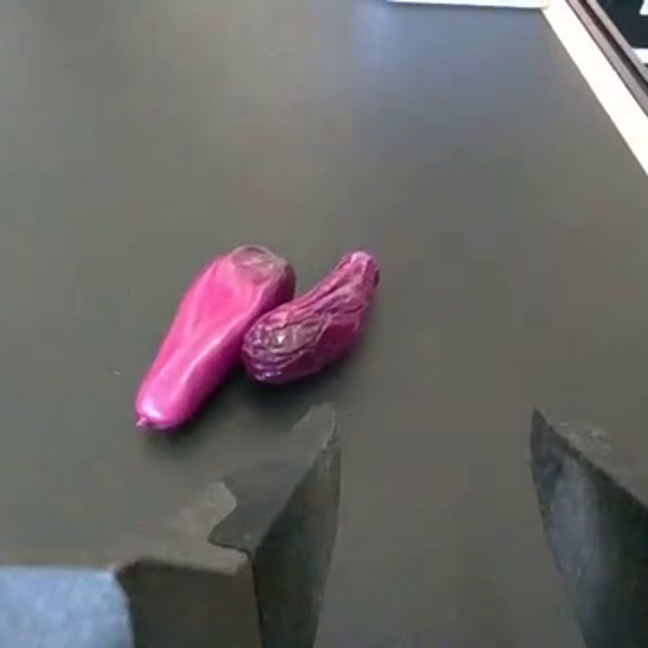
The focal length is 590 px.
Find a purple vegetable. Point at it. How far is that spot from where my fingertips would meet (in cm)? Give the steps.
Where the fingertips would meet: pixel (438, 433), depth ≈ 11.0 cm
Purple vegetable: pixel (245, 281), depth ≈ 15.5 cm
Ahead = object depth - fingertip depth = 15.5 - 11.0 = 4.5 cm
Right of the fingertips ≈ -4.7 cm
Down from the fingertips ≈ -3.2 cm
Total distance = √(ahead² + right² + down²) = √(4.5² + (-4.7)² + (-3.2)²) = 7.3 cm
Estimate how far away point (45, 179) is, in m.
0.21
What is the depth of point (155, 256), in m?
0.19
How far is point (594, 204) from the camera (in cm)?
23.4
